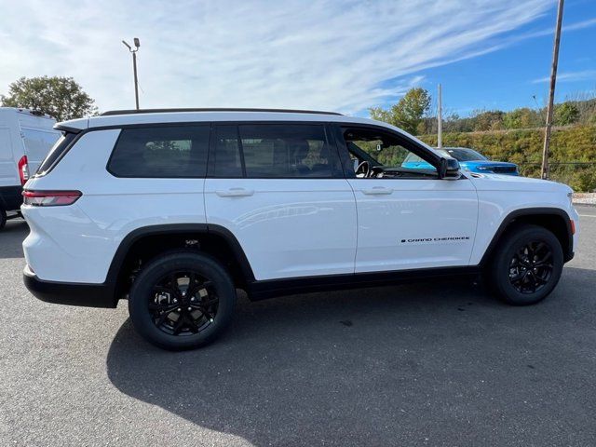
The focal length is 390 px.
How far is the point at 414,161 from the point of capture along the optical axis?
3902mm

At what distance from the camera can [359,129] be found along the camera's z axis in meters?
3.54

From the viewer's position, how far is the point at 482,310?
379 centimetres

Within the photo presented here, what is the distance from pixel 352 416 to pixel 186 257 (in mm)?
1642

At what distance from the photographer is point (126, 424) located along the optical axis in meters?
2.26

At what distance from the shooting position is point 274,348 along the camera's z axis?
10.3 feet

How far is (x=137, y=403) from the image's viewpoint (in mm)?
2461

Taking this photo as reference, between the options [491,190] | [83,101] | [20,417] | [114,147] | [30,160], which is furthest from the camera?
[83,101]

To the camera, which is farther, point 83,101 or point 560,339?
point 83,101

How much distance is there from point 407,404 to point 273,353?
43.5 inches

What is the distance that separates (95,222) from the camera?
2.81 metres

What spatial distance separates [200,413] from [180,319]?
0.91m

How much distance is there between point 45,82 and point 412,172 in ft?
133

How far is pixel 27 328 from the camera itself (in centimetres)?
356

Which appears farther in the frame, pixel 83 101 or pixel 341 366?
pixel 83 101

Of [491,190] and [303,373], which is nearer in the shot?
[303,373]

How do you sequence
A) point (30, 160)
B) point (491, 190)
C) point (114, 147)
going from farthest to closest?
point (30, 160)
point (491, 190)
point (114, 147)

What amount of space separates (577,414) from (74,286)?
11.3 ft

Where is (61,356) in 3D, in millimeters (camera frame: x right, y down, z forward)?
(-1872, 1052, 3053)

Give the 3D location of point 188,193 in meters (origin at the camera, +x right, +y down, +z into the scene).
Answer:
(-0.84, -0.23, 2.95)

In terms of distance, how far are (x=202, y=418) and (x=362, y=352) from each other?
4.31 feet

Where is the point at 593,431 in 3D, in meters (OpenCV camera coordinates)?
(1.63, 1.15, 2.13)

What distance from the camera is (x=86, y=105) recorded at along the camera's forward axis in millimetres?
36125
